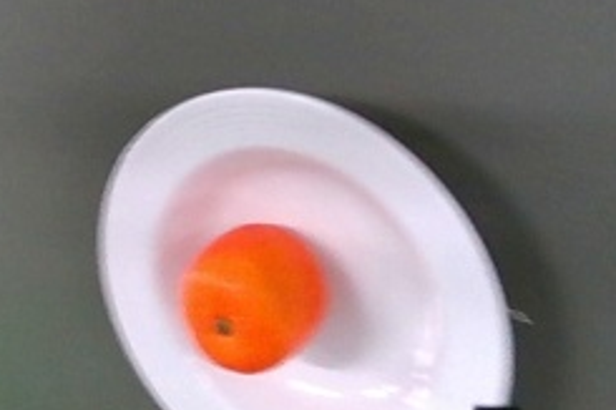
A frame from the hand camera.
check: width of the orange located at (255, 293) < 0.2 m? yes
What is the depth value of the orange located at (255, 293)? approximately 0.442 m
